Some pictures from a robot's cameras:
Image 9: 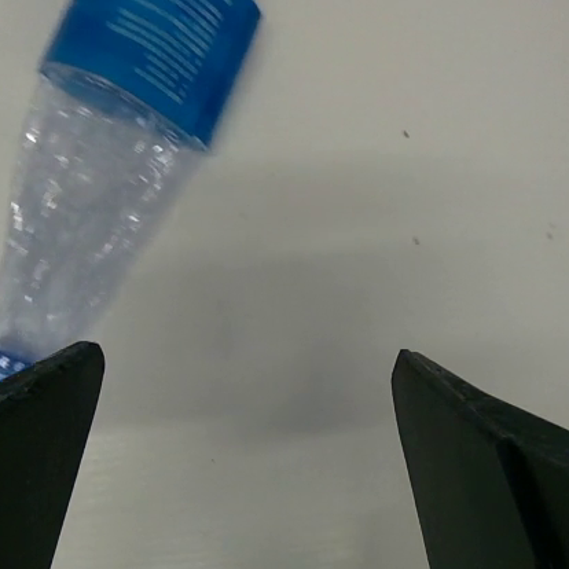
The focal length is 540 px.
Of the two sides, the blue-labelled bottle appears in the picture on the left.
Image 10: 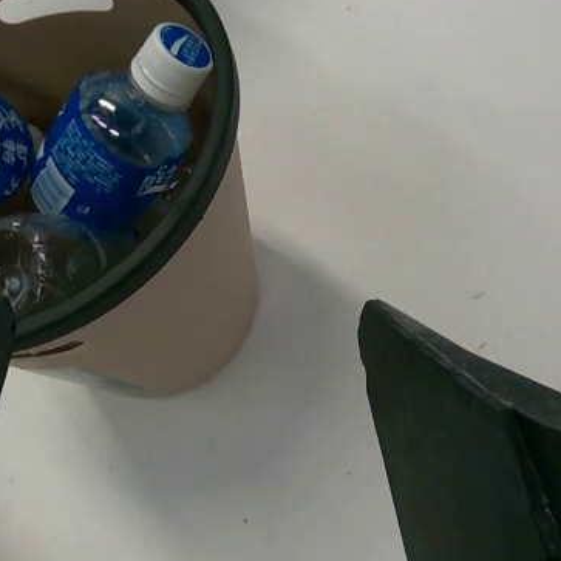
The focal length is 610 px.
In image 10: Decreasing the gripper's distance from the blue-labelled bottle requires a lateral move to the left.
